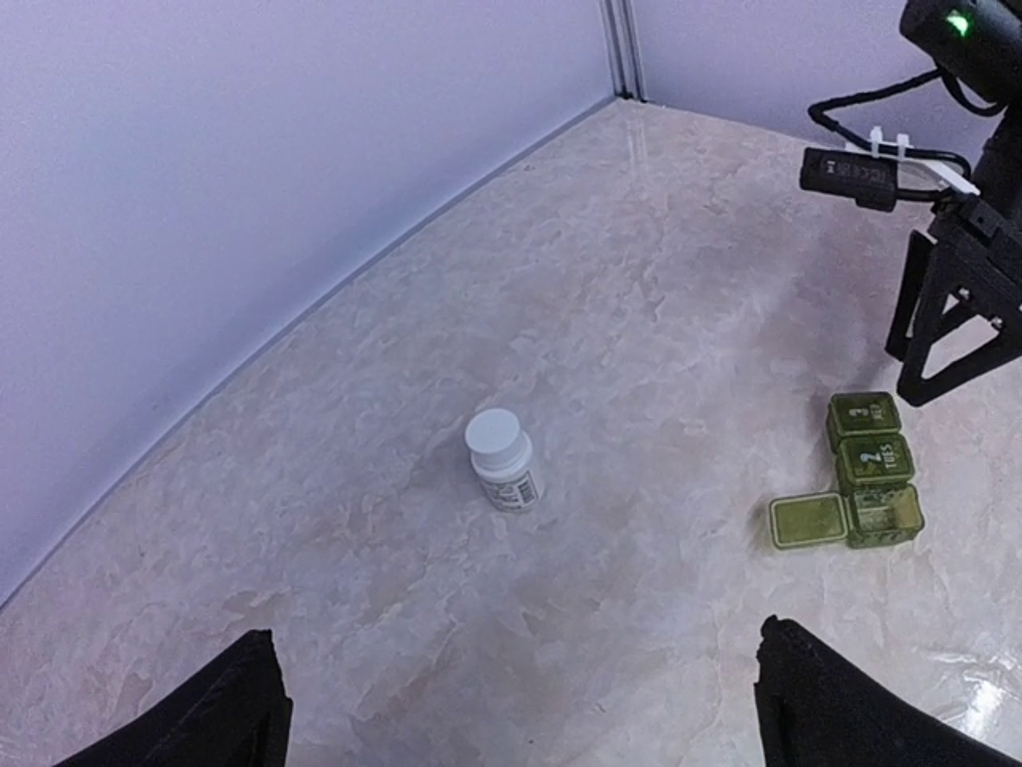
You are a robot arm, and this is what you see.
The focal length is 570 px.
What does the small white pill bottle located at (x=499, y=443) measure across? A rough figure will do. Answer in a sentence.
A gripper closing on the small white pill bottle located at (x=499, y=443) needs an opening of about 3 cm.
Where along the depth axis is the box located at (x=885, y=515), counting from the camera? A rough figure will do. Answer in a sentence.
The range from the camera to the box located at (x=885, y=515) is 24 cm.
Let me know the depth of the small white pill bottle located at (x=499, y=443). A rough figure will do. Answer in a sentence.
The distance from the camera to the small white pill bottle located at (x=499, y=443) comes out to 28 cm.
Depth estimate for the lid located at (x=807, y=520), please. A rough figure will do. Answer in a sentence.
The distance from the camera to the lid located at (x=807, y=520) is 25 cm.
